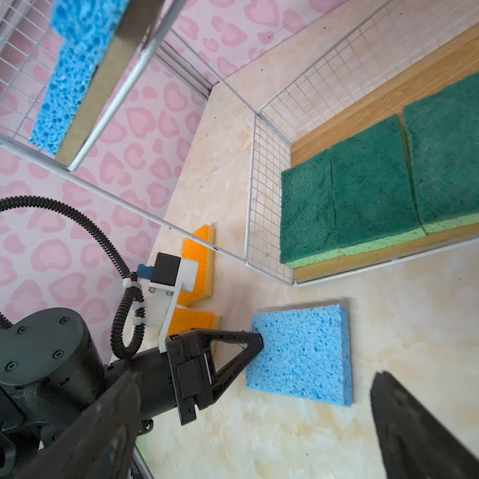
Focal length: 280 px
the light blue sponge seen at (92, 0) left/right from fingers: left: 46mm
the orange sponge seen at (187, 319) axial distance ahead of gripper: 255mm
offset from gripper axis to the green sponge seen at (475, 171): right: 161mm, up: 32mm
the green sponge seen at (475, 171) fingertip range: 213mm
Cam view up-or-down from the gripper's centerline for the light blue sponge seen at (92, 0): up
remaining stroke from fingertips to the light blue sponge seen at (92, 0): 41mm
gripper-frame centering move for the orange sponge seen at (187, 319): left: 94mm, down: 211mm
